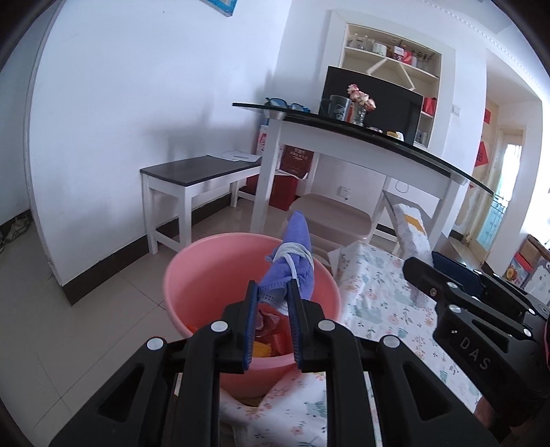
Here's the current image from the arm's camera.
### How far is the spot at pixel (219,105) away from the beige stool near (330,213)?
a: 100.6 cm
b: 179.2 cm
a: 100.6 cm

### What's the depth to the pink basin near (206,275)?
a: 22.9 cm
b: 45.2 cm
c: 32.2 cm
c: 32.2 cm

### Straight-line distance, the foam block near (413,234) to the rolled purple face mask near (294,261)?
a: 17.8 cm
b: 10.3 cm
b: 10.3 cm

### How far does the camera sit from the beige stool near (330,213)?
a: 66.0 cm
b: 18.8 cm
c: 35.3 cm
a: 66.0 cm

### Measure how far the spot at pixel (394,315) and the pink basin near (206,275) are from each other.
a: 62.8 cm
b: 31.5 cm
b: 31.5 cm

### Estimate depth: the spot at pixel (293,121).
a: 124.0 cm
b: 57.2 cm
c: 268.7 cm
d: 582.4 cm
b: 57.2 cm

